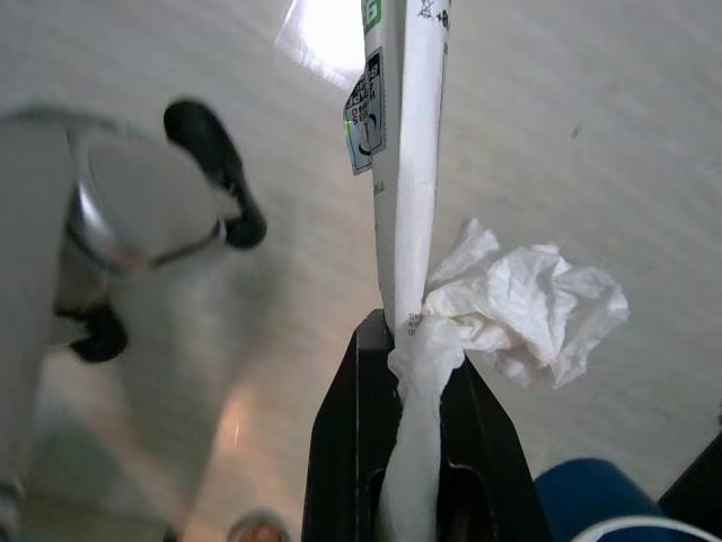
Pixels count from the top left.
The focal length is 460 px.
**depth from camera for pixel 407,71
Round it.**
In camera coordinates, pixel 407,71 has a depth of 9 centimetres.

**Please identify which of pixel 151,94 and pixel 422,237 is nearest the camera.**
Looking at pixel 151,94 and pixel 422,237, what sits nearer the lens is pixel 422,237.

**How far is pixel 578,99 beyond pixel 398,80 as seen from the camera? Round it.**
The offset in depth of pixel 578,99 relative to pixel 398,80 is 53 centimetres.

